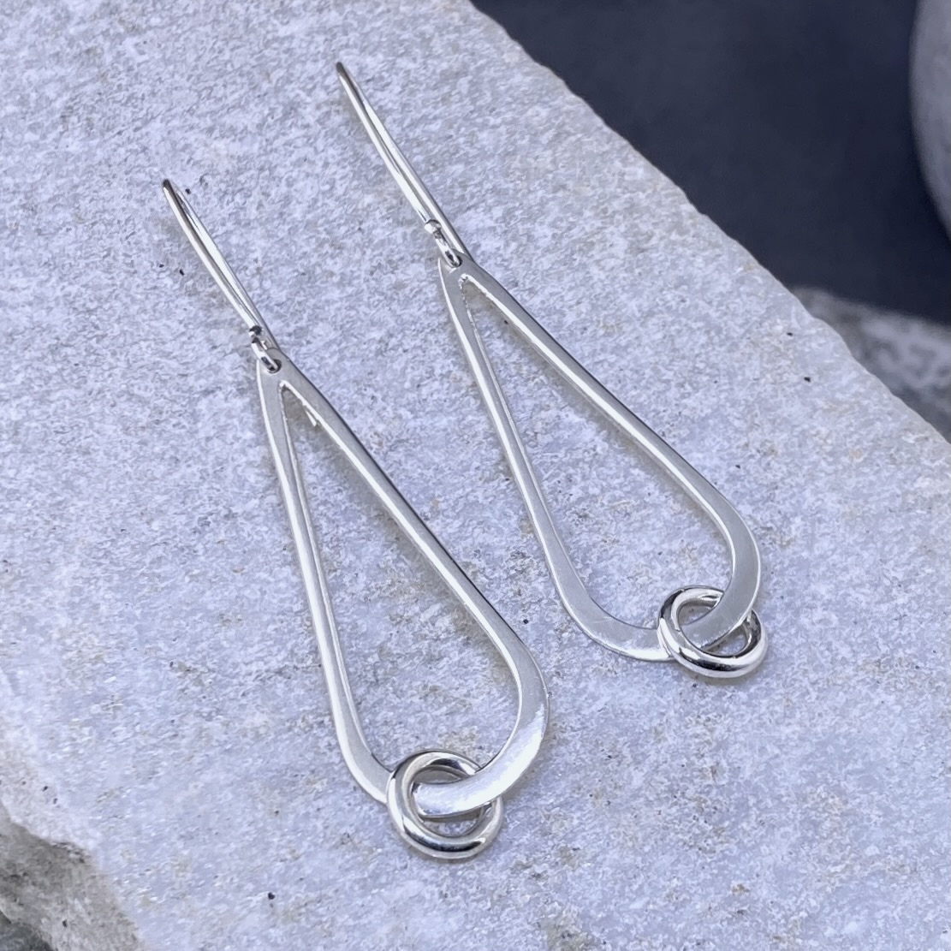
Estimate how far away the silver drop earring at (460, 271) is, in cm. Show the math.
Edges: (335, 69), (758, 550)
Physical size ≈ 5.9 cm
Size in the image = √((758 − 335)² + (550 − 69)²) = 641 px
Focal length ≈ 1030 px
Depth = focal length × physical size ÷ size in the image = 1030 × 5.9 ÷ 641 = 9.5 cm
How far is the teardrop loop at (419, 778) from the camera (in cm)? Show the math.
Edges: (165, 195), (546, 698)
Physical size ≈ 5.6 cm
Size in the image = √((546 − 165)² + (698 − 195)²) = 631 px
Depth = focal length × physical size ÷ size in the image = 1030 × 5.6 ÷ 631 = 9.1 cm
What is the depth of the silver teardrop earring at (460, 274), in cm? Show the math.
Edges: (339, 81), (761, 560)
Physical size ≈ 5.9 cm
Size in the image = √((761 − 339)² + (560 − 81)²) = 638 px
Depth = focal length × physical size ÷ size in the image = 1030 × 5.9 ÷ 638 = 9.5 cm
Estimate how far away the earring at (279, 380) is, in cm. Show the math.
Edges: (164, 190), (548, 696)
Physical size ≈ 5.6 cm
Size in the image = √((548 − 164)² + (696 − 190)²) = 635 px
Depth = focal length × physical size ÷ size in the image = 1030 × 5.6 ÷ 635 = 9.1 cm
